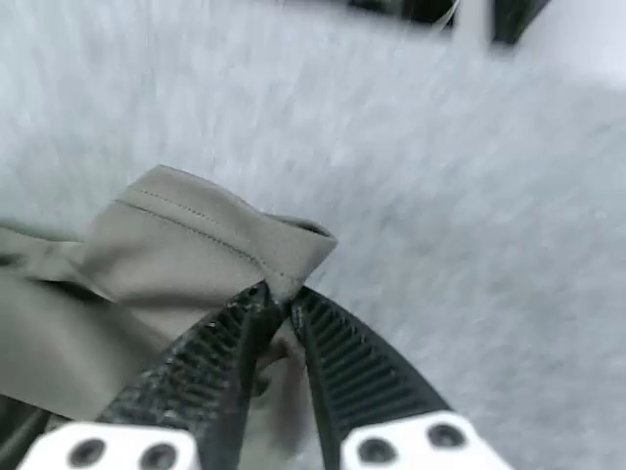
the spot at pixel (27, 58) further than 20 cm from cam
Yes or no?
yes
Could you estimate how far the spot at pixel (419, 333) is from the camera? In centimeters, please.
31.6
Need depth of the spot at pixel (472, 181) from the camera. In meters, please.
0.354
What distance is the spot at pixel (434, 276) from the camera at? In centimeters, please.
33.0
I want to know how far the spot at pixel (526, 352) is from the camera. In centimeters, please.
31.7
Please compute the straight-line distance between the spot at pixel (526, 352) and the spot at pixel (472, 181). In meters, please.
0.133
